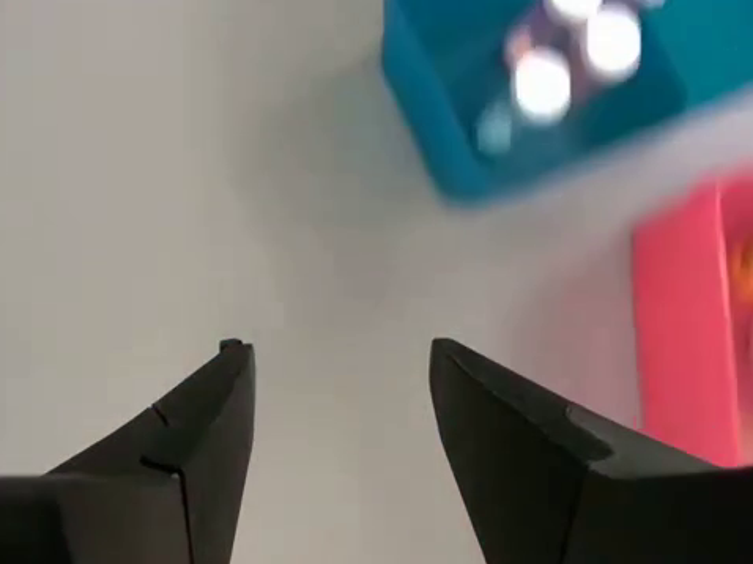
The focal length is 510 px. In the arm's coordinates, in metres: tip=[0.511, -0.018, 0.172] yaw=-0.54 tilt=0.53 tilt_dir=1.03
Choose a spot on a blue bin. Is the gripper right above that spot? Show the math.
Blue bin: pixel (720, 44)
Where the gripper would land: (326, 365)
Error right in the image ≈ 0.221 m
Error up in the image ≈ 0.177 m
Image right, in the arm's axes = (cos(yaw), sin(yaw)) = (cos(-0.54), sin(-0.54)) = (0.858, -0.514)
Image up, in the arm's axes = (-sin(yaw), cos(yaw)) = (0.514, 0.858)
Move = error right × image right + error up × image up = 0.221 × (0.858, -0.514) + 0.177 × (0.514, 0.858) = (0.281, 0.038) m
Goal = tip + move = (0.511, -0.018) + (0.281, 0.038) = (0.792, 0.020) m
Distance to move = √(0.281² + 0.038²) = 0.284 m
Lined up (within 0.02 m)? 0.284 ≥ 0.02, so no
